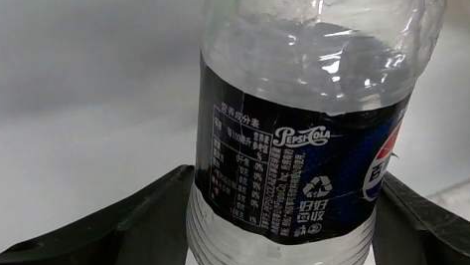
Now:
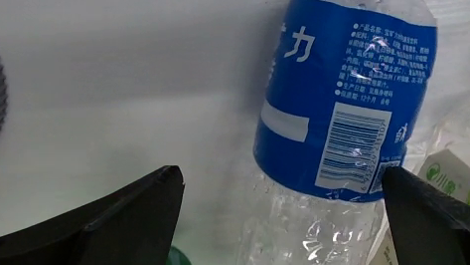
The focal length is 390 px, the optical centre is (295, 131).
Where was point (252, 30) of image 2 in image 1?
out of view
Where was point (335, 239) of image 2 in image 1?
out of view
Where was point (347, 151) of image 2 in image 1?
out of view
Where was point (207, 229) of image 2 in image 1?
out of view
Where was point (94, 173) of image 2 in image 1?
out of view
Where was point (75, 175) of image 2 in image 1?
out of view
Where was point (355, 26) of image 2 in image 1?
out of view
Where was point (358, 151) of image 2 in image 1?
out of view
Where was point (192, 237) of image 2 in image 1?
out of view
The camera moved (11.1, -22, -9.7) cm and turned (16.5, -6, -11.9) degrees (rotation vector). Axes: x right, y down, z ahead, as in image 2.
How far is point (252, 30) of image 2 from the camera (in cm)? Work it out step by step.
Match in image 1: out of view, so can't triangulate
Depth ≈ 18.2 cm
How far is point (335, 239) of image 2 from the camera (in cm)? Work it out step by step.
Match in image 1: out of view, so can't triangulate
Depth ≈ 22.7 cm
